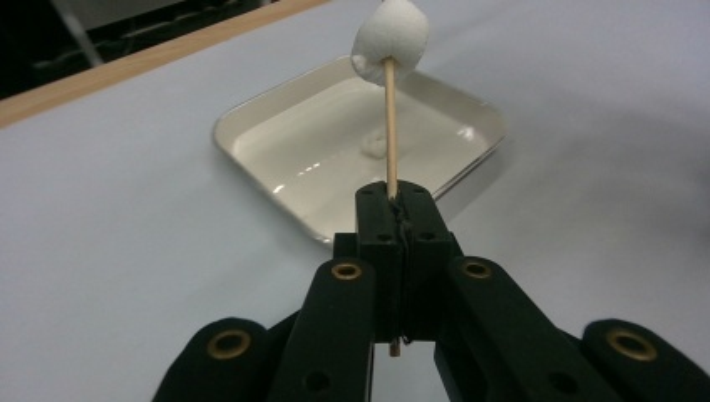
Where along the depth axis is the surface at column 131, row 146, counting from the camera in millimetres? A rough figure will do. Don't use digits. Answer: two hundred fifty-nine millimetres
Where along the depth axis is the tray located at column 253, row 146, counting from the camera in millimetres? A rough figure will do. Don't use digits. Answer: two hundred forty-nine millimetres
Where along the depth axis is the surface at column 684, row 319, counting from the camera in millimetres? A rough figure will do. Don't use digits. Answer: one hundred sixty-one millimetres
